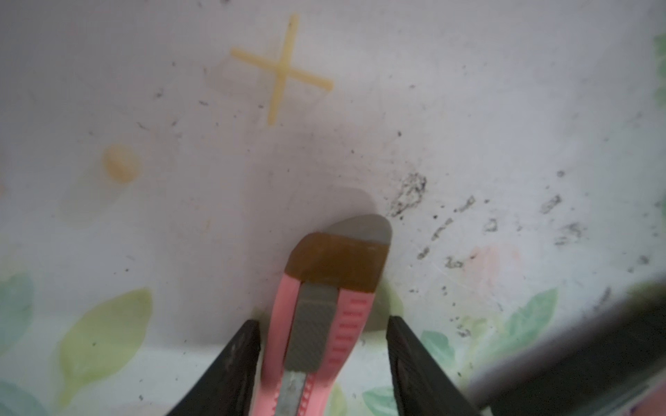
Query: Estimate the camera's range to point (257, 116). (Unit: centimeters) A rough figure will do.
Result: 8
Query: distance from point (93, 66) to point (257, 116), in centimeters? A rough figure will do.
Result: 5
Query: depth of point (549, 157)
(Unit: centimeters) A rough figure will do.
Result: 9
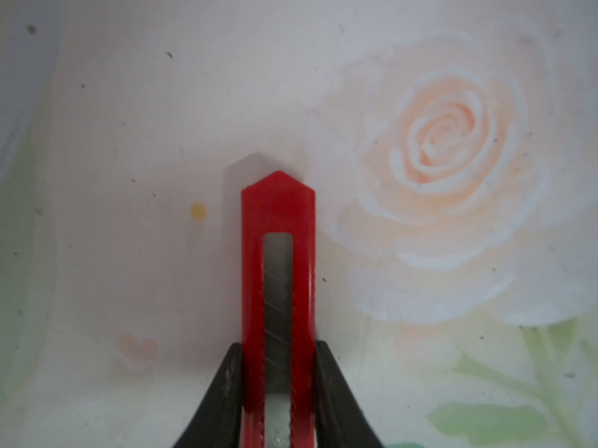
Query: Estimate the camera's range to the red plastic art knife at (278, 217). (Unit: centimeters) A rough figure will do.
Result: 8
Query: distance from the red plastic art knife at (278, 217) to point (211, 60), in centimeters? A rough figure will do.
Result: 5
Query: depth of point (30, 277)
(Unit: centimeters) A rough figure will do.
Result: 9
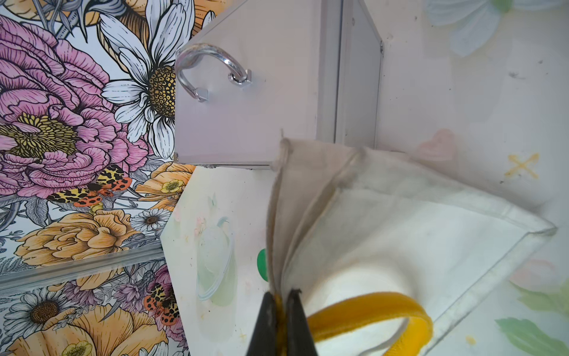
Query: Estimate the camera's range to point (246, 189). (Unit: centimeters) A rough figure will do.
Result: 45
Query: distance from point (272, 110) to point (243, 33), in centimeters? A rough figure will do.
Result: 9
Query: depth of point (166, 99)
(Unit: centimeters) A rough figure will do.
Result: 42
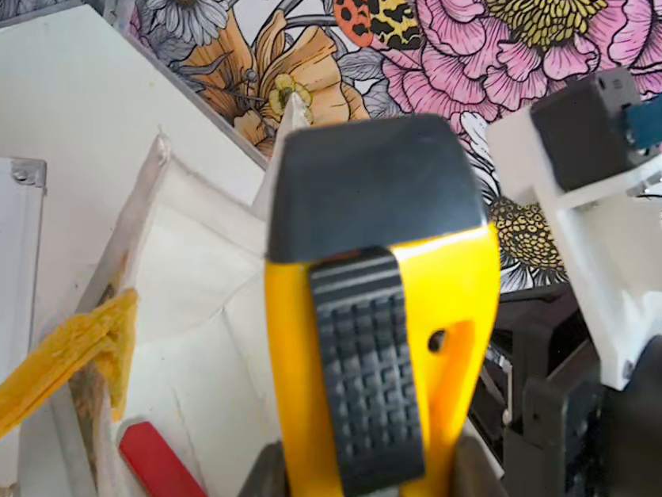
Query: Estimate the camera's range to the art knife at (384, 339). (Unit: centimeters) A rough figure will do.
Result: 7
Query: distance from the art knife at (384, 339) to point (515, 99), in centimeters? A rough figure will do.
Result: 46
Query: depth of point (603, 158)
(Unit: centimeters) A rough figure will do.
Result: 17
